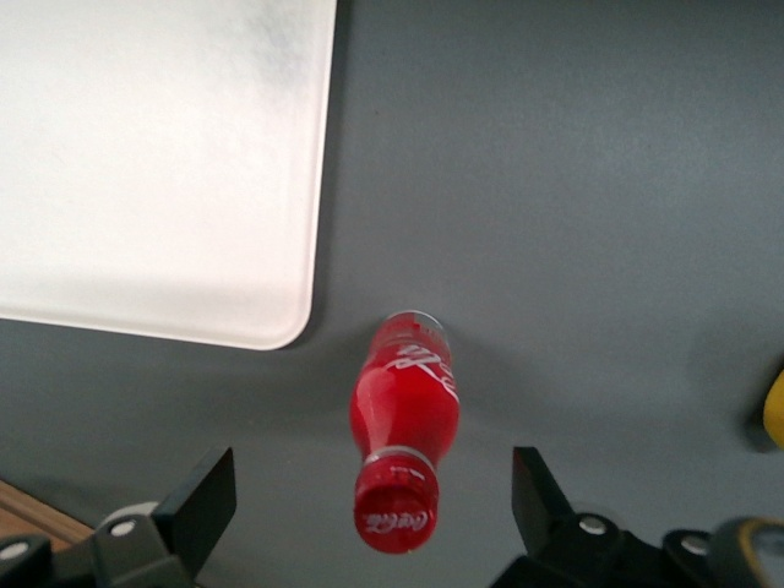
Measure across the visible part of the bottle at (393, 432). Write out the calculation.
Real size ≈ 4.6 cm
Edge pixels: (353, 432), (456, 432)
Size in pixels = 456 - 353 = 103 px
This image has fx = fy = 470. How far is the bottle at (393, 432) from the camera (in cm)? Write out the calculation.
Depth = focal length · real size / size in pixels = 470 · 4.6 / 103 = 21.0 cm
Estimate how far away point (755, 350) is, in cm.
32.2
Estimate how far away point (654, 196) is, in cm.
30.6
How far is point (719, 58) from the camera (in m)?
0.29
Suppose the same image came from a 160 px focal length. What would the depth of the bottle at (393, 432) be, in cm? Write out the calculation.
Depth = focal length · real size / size in pixels = 160 · 4.6 / 103 = 7.1 cm
